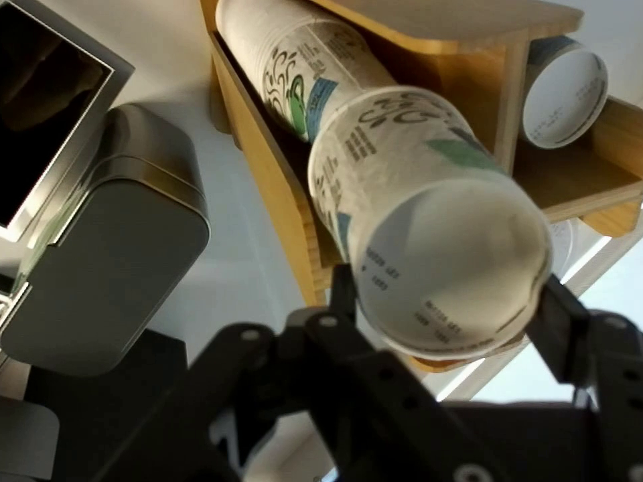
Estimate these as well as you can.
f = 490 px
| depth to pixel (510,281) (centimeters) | 15 |
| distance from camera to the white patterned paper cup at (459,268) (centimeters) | 15 |
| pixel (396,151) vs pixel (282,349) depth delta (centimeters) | 4 |
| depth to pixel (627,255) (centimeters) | 94 |
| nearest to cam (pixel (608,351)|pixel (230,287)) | pixel (608,351) |
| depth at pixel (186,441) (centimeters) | 9 |
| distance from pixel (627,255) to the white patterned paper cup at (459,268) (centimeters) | 97 |
